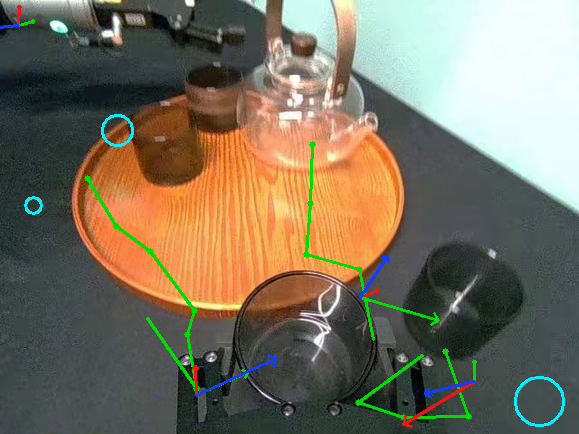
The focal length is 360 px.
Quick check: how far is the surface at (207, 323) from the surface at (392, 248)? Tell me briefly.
Approximately 17.6cm.

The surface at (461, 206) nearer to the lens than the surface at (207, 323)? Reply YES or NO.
NO

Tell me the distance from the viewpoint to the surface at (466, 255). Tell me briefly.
I'd estimate 27.9cm.

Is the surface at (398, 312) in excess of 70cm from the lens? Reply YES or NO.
NO

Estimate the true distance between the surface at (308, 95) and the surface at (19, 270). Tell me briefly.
I get 29.8cm.

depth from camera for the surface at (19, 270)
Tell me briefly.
The camera is 29.5cm from the surface at (19, 270).

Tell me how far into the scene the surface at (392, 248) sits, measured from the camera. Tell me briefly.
Looks like 33.1cm.

